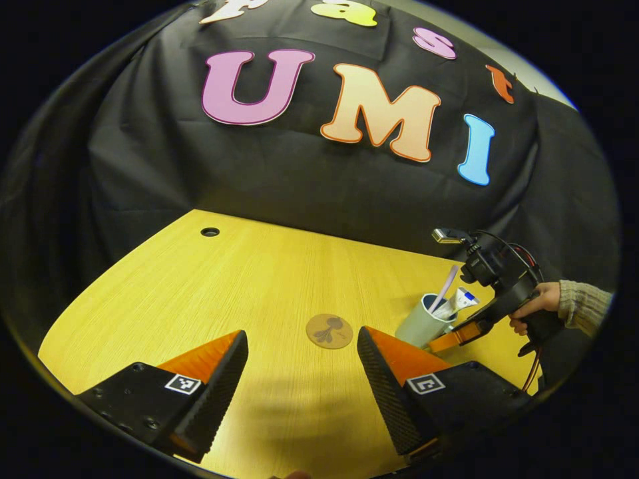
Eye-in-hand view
[INFO] range offset the spot at pixel <141, 210> behind the spot at pixel <258, 317>: 0.197 metres
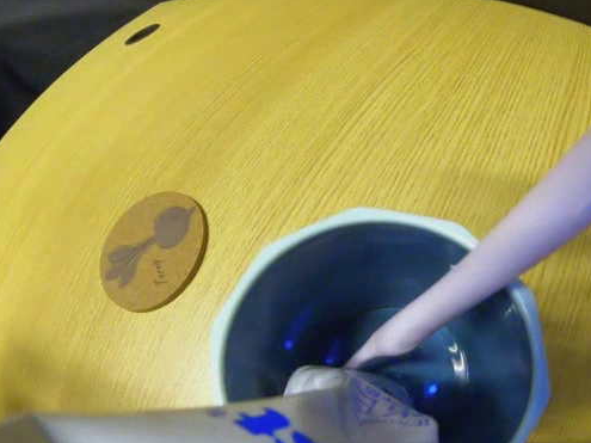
[INFO] range offset the spot at pixel <154, 352> behind the spot at pixel <451, 349>: 0.077 metres
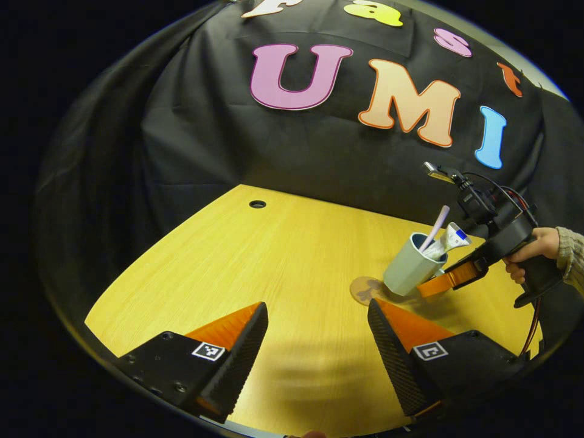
[INFO] range offset the spot at pixel <270, 317> behind the spot at pixel <404, 312>: 0.164 metres
